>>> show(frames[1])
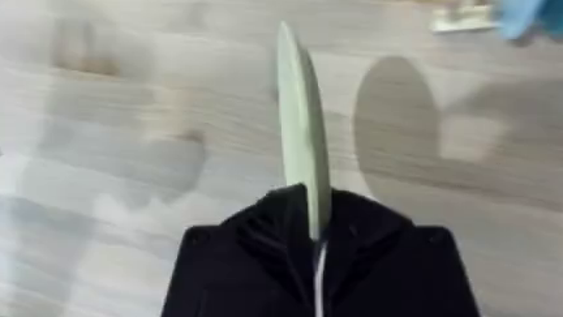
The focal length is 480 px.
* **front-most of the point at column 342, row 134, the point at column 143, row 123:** The point at column 342, row 134
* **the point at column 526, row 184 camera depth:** 341 millimetres
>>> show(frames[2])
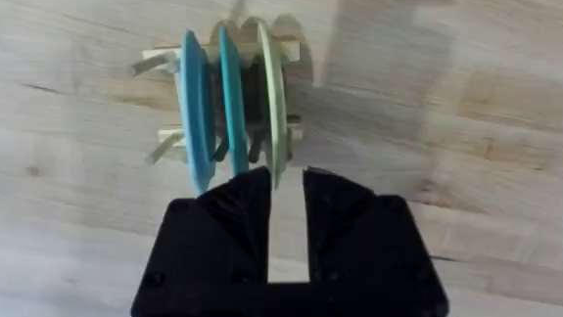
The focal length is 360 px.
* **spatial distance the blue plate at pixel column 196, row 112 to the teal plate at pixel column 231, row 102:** 24 millimetres
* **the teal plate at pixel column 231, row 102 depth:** 213 millimetres
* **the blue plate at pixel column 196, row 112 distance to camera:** 220 millimetres
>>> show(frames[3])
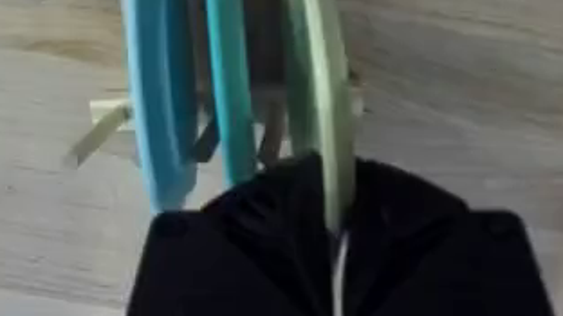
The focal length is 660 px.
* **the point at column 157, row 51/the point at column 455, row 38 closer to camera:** The point at column 157, row 51
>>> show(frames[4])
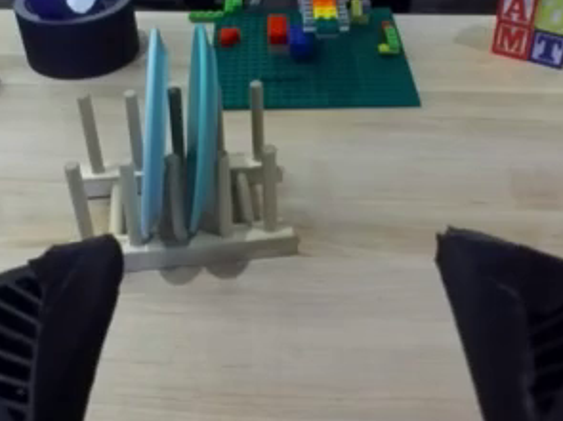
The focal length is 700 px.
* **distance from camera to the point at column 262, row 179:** 425 millimetres
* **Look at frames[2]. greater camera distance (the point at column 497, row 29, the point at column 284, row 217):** The point at column 284, row 217
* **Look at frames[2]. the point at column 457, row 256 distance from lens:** 371 millimetres
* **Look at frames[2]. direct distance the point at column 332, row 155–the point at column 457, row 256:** 175 millimetres
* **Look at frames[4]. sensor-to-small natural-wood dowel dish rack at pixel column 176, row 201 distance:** 369 millimetres
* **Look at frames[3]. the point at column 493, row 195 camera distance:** 326 millimetres
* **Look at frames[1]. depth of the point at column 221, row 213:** 428 millimetres
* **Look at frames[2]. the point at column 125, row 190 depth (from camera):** 352 millimetres
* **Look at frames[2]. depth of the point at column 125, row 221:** 365 millimetres
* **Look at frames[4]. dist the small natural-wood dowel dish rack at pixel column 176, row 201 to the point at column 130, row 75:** 223 millimetres
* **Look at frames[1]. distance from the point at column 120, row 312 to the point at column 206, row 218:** 135 millimetres
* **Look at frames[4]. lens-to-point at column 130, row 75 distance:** 555 millimetres
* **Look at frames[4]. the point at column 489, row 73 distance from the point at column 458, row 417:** 319 millimetres
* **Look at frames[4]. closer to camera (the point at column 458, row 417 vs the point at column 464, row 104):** The point at column 458, row 417
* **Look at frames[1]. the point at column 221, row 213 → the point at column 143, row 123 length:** 113 millimetres
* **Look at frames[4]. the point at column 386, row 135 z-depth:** 492 millimetres
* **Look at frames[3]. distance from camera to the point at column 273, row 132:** 303 millimetres
